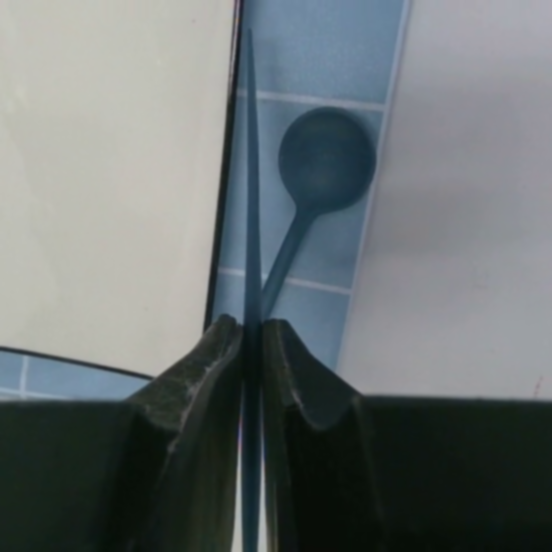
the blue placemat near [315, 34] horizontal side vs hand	right
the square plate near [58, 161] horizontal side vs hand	left
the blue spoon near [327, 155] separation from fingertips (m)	0.09
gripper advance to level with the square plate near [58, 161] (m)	0.09
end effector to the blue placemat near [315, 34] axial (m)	0.11
